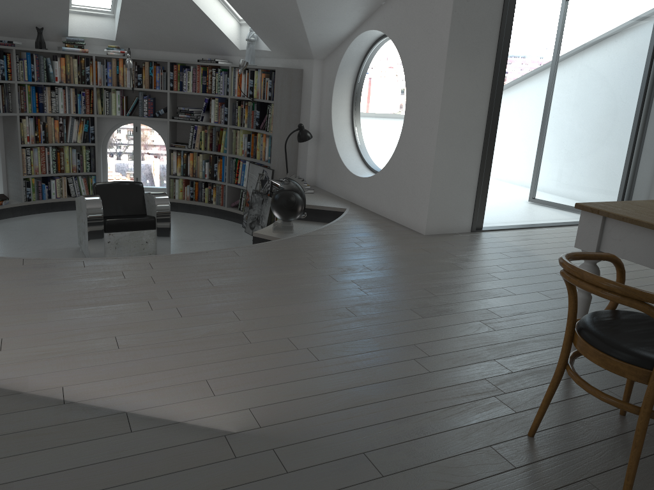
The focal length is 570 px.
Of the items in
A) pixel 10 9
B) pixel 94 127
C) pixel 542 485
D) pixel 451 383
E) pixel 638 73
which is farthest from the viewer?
pixel 638 73

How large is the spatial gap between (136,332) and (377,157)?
820 inches

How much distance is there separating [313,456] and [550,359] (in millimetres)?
1438

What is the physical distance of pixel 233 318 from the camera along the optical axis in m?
2.98

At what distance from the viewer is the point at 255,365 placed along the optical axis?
2.51 metres

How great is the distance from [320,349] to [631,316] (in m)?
1.33

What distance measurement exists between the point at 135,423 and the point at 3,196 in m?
6.06

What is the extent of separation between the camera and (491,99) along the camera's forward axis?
4.91 metres

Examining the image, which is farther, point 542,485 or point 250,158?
point 250,158

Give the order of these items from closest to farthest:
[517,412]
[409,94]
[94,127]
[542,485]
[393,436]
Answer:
1. [542,485]
2. [393,436]
3. [517,412]
4. [409,94]
5. [94,127]

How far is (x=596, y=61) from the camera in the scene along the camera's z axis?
24.8 meters

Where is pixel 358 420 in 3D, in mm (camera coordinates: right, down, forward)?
(121, 735, 2164)

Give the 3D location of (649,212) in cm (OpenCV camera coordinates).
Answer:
(139, -7, 244)

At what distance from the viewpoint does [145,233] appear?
5.83 meters

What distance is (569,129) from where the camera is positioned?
25585mm

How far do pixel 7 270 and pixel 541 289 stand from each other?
3387mm

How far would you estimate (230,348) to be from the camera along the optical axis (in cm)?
266

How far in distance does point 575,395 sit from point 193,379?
165cm

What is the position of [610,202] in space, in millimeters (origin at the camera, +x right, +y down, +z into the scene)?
(1314, -118, 2621)

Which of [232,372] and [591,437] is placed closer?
[591,437]

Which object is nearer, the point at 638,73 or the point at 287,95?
the point at 287,95

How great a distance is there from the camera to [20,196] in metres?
7.13

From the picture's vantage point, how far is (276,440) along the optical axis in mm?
2004
